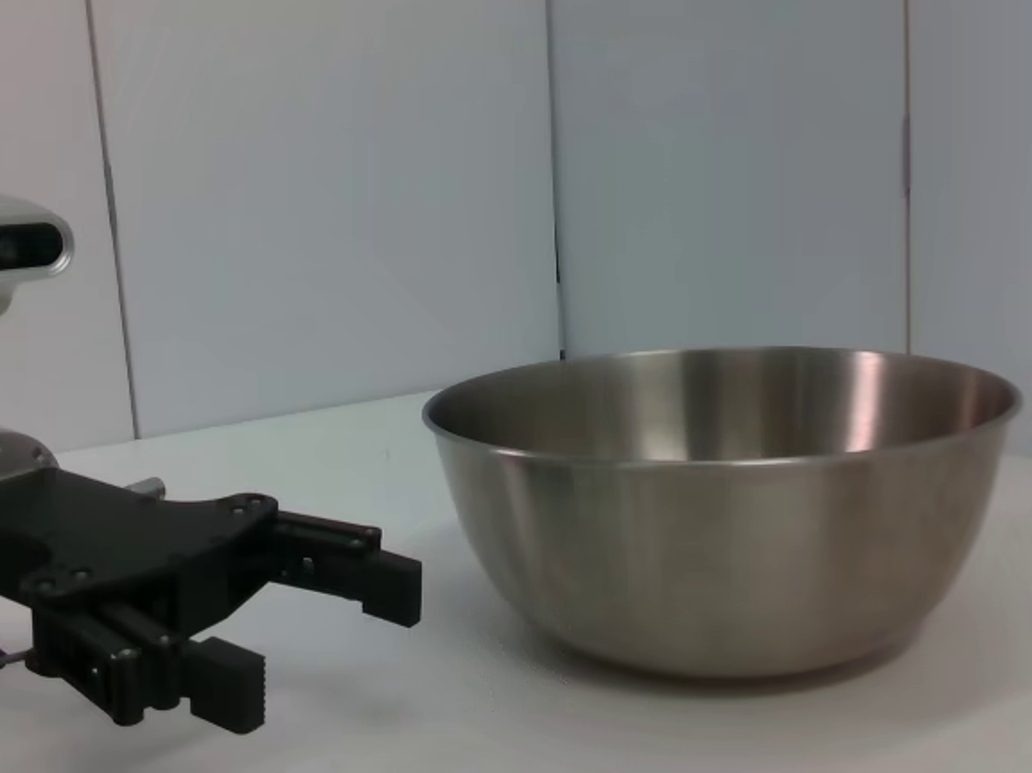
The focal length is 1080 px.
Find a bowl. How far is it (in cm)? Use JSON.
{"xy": [724, 504], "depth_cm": 32.9}
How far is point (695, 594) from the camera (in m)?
0.346
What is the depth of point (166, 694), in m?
0.281
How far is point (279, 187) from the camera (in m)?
0.851
